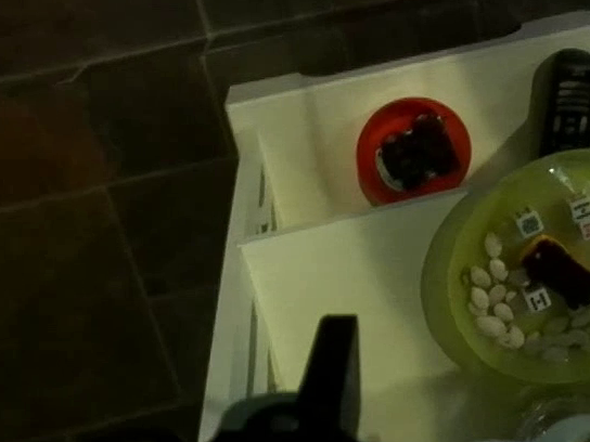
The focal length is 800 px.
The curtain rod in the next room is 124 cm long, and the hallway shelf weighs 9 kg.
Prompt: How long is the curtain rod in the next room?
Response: 124 cm.

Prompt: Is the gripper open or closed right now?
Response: I can't tell, because only a dark shape shows at the bottom edge.

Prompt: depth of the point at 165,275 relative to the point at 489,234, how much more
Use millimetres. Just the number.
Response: 498

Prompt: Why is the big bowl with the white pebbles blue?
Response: It isn't blue; it's yellowish green.

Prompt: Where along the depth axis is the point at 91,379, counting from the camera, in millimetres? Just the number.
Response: 1100

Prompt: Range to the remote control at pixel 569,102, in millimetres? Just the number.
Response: 788

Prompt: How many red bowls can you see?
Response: Just one.

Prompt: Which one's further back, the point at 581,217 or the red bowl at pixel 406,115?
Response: red bowl at pixel 406,115

